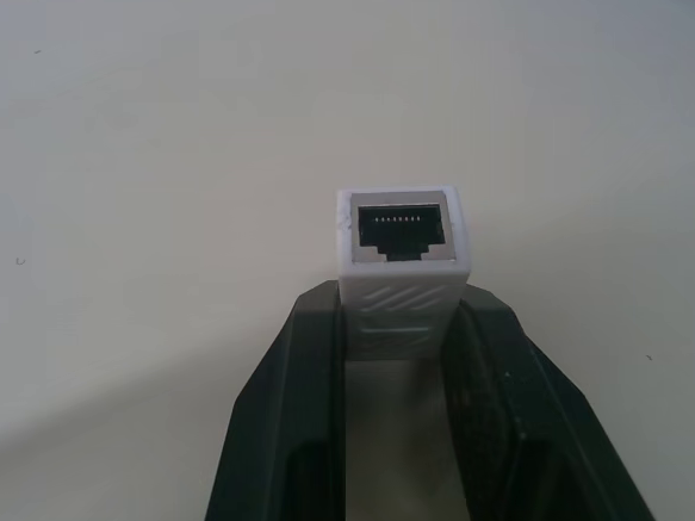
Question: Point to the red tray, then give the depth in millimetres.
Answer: can't see any red tray

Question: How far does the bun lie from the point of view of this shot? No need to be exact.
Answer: not found

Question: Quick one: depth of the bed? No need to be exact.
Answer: not in frame

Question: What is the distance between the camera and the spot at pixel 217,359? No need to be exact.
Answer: 95 mm

